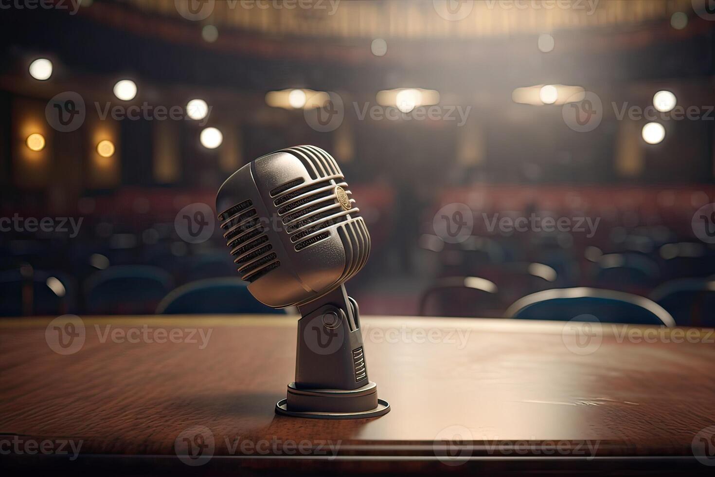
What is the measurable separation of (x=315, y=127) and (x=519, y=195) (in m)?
4.19

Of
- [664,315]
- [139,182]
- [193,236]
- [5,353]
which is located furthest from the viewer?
[139,182]

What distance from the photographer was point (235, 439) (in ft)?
2.56

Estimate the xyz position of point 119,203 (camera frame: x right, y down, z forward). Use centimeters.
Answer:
(-338, -50, 974)

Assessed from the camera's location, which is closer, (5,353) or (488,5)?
(5,353)

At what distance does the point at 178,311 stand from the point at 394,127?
11.4 metres

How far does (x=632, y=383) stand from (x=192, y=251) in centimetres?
542

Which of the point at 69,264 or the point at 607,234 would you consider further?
the point at 607,234

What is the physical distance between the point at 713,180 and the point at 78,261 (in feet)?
33.5

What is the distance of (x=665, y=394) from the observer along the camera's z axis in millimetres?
1025

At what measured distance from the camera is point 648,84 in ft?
34.7

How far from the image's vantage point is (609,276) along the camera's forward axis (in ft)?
12.5

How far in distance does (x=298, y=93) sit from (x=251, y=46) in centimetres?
137

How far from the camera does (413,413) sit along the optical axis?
2.93 feet

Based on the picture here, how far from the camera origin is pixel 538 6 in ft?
32.8

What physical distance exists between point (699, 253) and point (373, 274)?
4.79 metres

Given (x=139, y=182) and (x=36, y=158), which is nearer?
(x=36, y=158)

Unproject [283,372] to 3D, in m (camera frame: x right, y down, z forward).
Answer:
(-0.13, 0.23, 1.16)

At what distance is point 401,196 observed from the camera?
34.1ft

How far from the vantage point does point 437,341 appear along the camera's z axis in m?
1.48

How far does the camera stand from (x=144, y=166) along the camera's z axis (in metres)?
11.8

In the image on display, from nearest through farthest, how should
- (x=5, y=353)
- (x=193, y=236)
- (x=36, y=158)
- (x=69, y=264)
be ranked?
(x=5, y=353)
(x=69, y=264)
(x=193, y=236)
(x=36, y=158)

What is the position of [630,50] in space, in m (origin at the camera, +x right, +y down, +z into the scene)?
(3.86, -2.66, 9.70)
